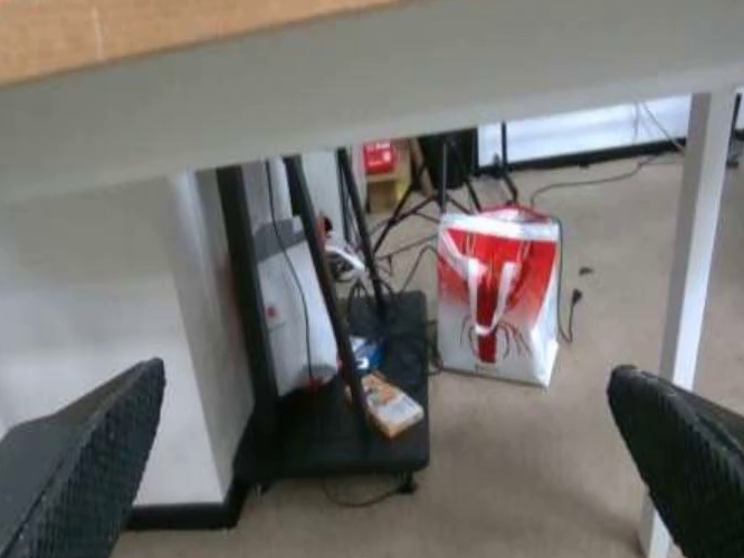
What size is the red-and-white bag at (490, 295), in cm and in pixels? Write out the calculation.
Actual span ≈ 28.1 cm
Endpoints: (438, 294), (557, 297)
Span in pixels = sqrt((557 - 438)^2 + (297 - 294)^2) = 119 px
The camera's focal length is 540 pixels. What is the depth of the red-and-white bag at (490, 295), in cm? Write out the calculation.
Distance from the camera = focal length * actual span / span in pixels = 540 * 28.1 / 119 = 127.5 cm
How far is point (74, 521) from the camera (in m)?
0.080
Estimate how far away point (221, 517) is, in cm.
110.1
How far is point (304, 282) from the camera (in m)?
1.164
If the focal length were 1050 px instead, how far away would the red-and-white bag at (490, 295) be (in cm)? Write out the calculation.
Distance from the camera = focal length * actual span / span in pixels = 1050 * 28.1 / 119 = 247.9 cm
